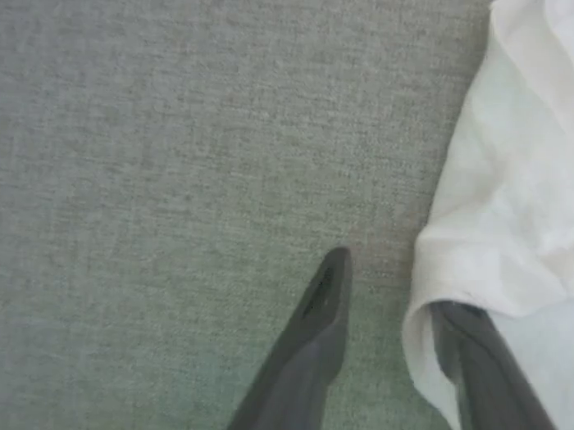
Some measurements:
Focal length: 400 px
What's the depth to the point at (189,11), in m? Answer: Roughly 0.118 m.
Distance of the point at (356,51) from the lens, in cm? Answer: Estimated at 10.8 cm.
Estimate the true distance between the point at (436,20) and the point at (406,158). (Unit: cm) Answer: It comes to 3.9 cm.
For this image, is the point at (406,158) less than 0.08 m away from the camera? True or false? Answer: false
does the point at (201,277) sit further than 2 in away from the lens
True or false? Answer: true
